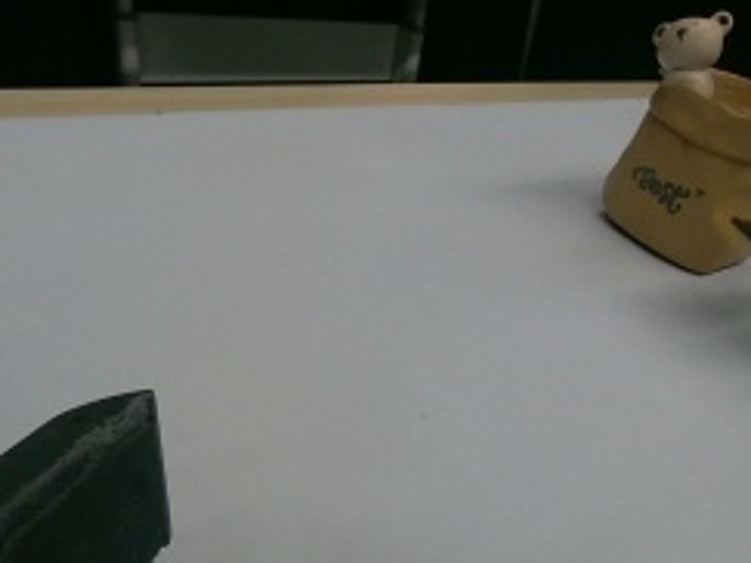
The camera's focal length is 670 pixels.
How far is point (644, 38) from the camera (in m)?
1.537
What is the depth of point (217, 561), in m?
0.167
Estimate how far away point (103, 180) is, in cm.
29.4
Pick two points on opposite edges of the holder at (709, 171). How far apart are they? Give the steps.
Physical size ~ 10.1 cm
Edges: (639, 244), (742, 79)
Apparent size = sqrt((742 - 639)**2 + (244 - 79)**2) = 195 px
